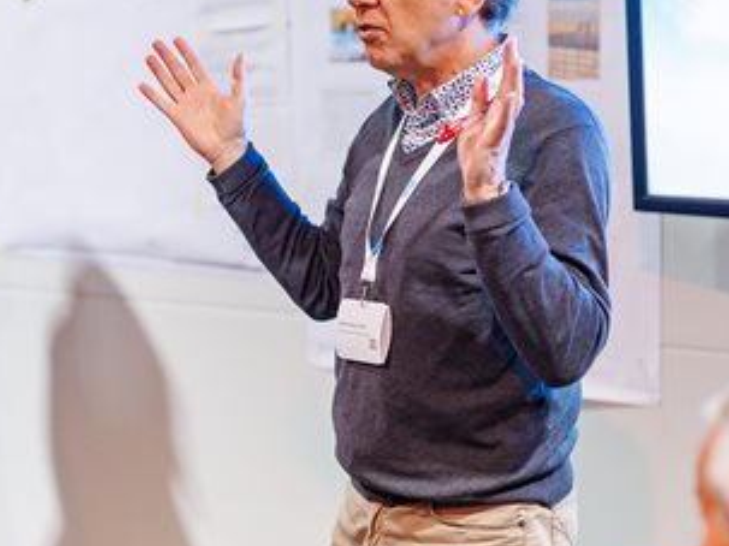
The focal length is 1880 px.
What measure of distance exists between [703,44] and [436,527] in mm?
750

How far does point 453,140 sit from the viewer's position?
241 cm

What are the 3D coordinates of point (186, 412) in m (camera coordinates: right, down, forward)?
(-0.36, 0.28, 3.77)

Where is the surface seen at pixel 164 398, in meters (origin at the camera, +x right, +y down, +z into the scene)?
(-0.41, 0.25, 3.80)

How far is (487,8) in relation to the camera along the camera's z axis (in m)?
2.45

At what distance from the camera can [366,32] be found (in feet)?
8.05

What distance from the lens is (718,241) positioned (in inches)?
117

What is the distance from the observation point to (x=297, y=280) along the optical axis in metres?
2.63

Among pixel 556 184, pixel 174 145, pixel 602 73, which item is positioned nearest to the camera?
pixel 556 184

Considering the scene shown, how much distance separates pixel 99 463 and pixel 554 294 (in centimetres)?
195

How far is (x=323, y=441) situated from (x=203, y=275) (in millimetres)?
414

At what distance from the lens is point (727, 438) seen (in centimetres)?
118

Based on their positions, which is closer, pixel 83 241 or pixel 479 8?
pixel 479 8

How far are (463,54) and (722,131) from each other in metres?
0.40

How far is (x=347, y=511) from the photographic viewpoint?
101 inches

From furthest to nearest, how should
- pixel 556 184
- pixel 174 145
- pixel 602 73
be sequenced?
pixel 174 145, pixel 602 73, pixel 556 184

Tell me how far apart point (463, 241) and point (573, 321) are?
19 centimetres

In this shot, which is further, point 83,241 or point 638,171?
point 83,241

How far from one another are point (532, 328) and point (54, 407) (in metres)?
1.99

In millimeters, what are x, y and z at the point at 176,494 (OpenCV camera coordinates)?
(-384, 454, 3830)

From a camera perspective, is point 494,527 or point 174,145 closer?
point 494,527

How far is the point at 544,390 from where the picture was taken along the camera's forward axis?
244cm

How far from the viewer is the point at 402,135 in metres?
2.50
